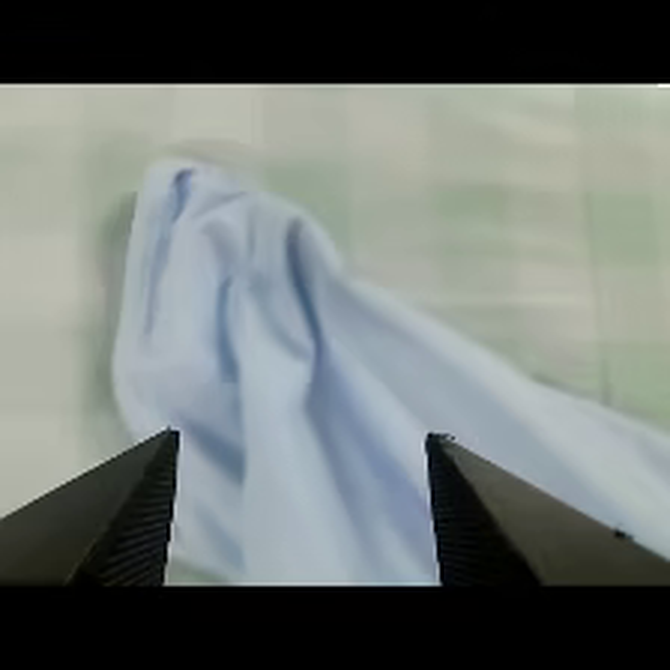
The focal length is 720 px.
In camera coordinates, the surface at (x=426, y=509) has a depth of 31.1 centimeters.
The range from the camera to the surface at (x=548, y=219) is 34.5 centimeters.
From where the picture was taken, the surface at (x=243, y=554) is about 29.4 centimeters away.
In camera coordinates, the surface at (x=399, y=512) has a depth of 30.9 centimeters.
